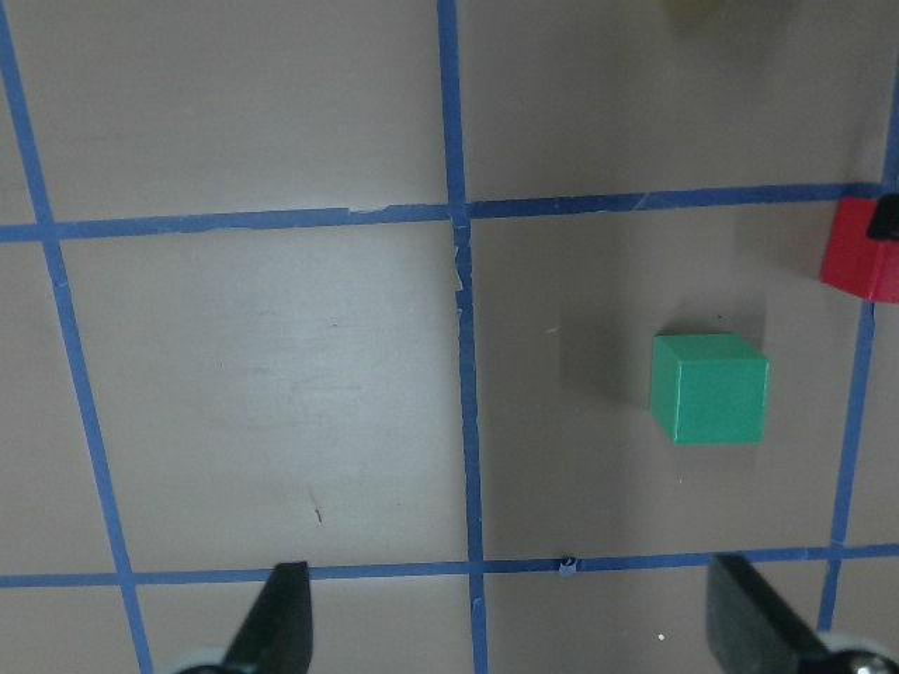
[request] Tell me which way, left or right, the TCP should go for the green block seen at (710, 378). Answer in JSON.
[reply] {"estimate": "right"}
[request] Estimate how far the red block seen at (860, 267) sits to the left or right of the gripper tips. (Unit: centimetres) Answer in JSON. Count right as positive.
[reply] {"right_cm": 20}
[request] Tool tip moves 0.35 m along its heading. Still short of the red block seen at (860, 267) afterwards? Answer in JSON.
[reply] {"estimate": false}
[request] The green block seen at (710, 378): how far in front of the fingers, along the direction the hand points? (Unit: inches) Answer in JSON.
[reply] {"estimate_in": 8}
